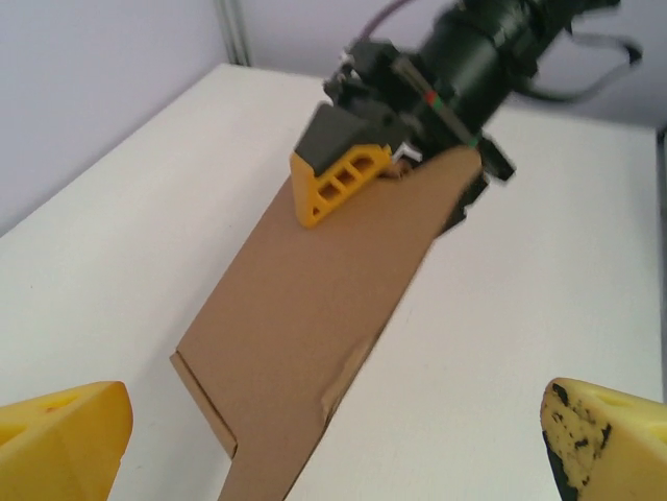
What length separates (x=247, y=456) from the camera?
17.2 centimetres

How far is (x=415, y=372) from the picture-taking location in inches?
13.81

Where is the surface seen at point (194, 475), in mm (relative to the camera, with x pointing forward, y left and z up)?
(308, 103, -171)

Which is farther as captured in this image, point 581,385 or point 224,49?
point 224,49

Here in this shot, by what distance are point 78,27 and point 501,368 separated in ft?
2.069

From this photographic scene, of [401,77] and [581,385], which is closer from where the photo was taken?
[581,385]

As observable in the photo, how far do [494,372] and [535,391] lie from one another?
0.111ft

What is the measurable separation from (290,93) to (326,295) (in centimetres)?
57.5

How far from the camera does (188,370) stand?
0.229 meters

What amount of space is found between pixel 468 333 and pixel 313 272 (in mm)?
224

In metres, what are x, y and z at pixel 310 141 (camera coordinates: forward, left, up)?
(0.211, 0.010, 0.056)

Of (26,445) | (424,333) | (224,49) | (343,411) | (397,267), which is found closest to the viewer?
(26,445)

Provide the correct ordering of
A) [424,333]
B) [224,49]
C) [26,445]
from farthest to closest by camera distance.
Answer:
[224,49]
[424,333]
[26,445]

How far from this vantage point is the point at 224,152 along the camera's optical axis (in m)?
0.585

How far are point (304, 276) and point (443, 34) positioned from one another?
147 mm

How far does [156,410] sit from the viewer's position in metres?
0.343

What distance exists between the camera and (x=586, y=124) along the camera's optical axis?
0.573 meters

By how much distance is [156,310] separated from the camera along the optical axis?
41.1cm

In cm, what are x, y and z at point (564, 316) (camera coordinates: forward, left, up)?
(37.8, -21.8, -6.2)

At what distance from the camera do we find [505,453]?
304mm

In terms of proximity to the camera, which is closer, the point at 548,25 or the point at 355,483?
the point at 548,25

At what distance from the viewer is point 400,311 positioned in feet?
1.287
